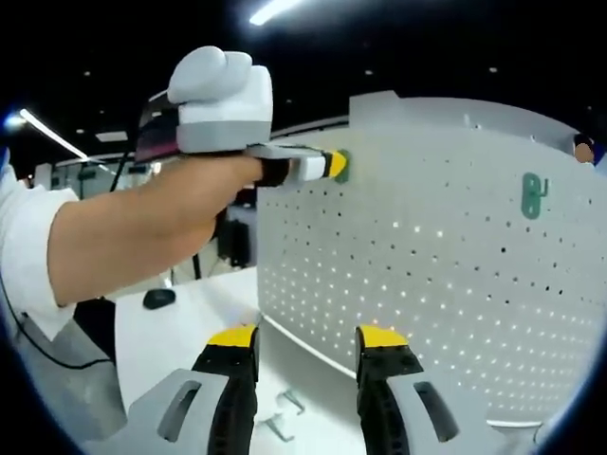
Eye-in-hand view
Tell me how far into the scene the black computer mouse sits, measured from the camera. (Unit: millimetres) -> 372 millimetres
